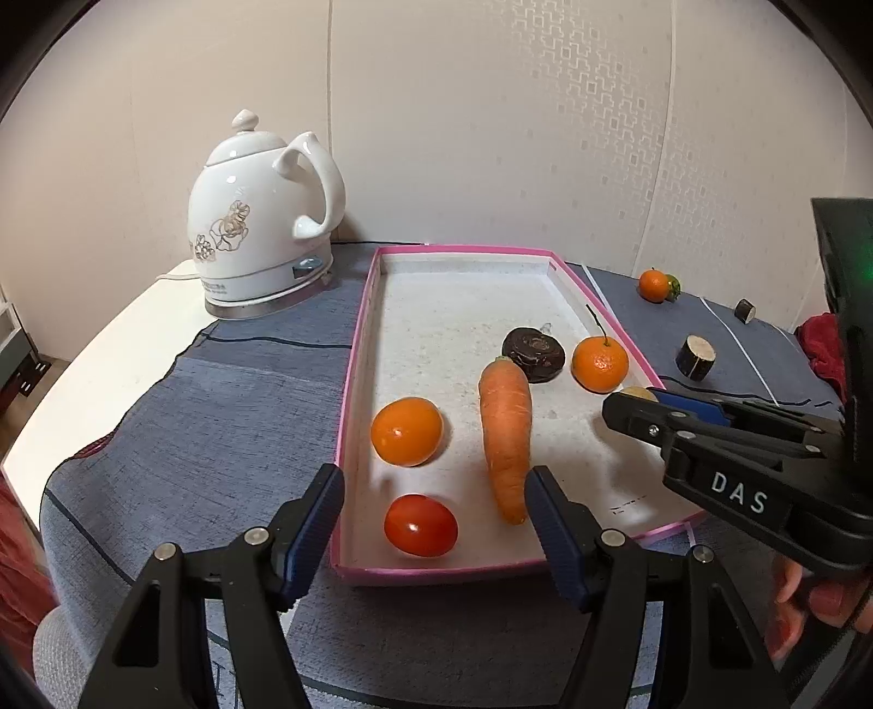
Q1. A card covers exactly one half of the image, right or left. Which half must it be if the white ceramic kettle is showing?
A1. right

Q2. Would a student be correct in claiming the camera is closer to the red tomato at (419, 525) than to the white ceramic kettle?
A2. yes

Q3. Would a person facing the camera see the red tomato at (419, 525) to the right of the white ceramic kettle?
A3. no

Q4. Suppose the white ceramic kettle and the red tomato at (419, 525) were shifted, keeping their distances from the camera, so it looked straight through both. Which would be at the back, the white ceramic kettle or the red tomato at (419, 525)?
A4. the white ceramic kettle

